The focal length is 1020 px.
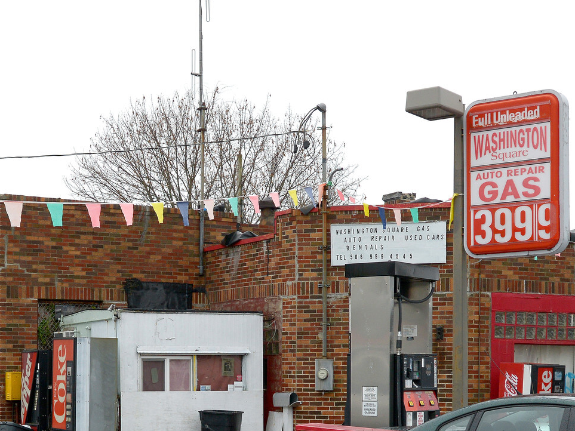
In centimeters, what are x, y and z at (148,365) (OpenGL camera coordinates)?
(-216, -232, -1567)

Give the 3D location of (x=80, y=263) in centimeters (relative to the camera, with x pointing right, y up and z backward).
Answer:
(-367, -85, -1795)

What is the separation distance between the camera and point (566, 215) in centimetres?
922

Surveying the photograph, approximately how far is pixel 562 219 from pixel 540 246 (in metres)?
0.31

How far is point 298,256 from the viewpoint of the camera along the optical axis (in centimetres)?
1666

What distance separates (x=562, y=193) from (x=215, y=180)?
27580 mm

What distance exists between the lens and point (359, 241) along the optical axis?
1662 cm

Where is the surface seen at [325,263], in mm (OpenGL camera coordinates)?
(609, -785, -16652)

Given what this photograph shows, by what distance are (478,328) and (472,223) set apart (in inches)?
310

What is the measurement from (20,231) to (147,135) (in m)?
19.6

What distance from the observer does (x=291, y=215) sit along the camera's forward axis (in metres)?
16.8

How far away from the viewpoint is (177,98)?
121 feet

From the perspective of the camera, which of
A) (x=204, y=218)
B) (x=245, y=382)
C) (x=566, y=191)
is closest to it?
(x=566, y=191)

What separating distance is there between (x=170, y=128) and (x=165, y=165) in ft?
4.44

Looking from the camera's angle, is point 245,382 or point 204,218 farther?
point 204,218

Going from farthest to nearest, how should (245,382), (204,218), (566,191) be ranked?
(204,218) > (245,382) > (566,191)

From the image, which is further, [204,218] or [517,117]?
[204,218]

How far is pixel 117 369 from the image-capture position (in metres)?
15.3

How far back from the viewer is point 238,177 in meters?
34.3

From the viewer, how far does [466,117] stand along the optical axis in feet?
31.7

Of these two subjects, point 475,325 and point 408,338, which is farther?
point 475,325

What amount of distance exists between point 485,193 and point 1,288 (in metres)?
10.3

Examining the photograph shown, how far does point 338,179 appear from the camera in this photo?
39.0 meters
